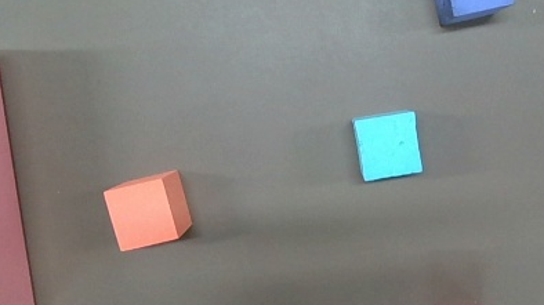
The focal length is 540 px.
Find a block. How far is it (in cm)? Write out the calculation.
Position in the image: (151, 215)
Edges: (113, 220), (185, 202)
Apparent size = √((185 − 113)² + (220 − 202)²) = 74 px
Real size ≈ 7.3 cm
Distance from the camera = focal length × real size / apparent size = 540 × 7.3 / 74 = 53.3 cm
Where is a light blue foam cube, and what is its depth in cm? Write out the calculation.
Position in the image: (387, 137)
Edges: (383, 115), (392, 177)
Apparent size = √((392 − 383)² + (177 − 115)²) = 63 px
Real size ≈ 6.0 cm
Distance from the camera = focal length × real size / apparent size = 540 × 6.0 / 63 = 51.4 cm
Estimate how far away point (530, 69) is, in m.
0.566
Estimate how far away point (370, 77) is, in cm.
56.4
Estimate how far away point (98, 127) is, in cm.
56.8
